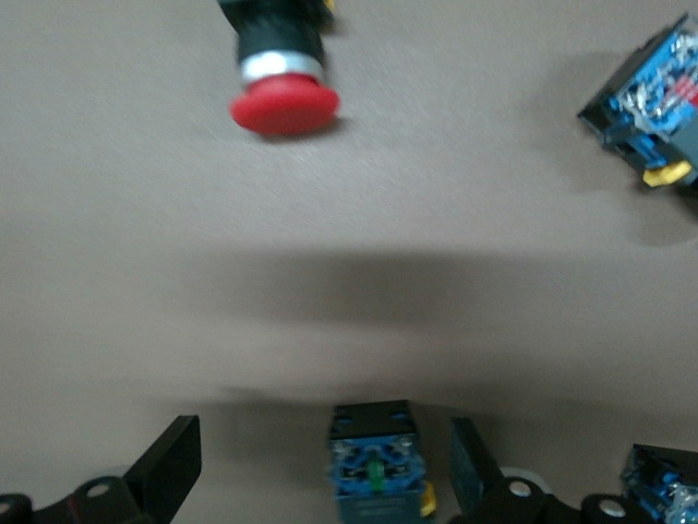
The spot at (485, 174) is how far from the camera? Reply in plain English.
Approximately 16.7 centimeters.
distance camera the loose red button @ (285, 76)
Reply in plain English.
It's 13.9 centimeters away.
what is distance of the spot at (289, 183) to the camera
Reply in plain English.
17.1 centimeters or so.
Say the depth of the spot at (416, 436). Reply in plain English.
The camera is 16.3 centimeters from the spot at (416, 436).
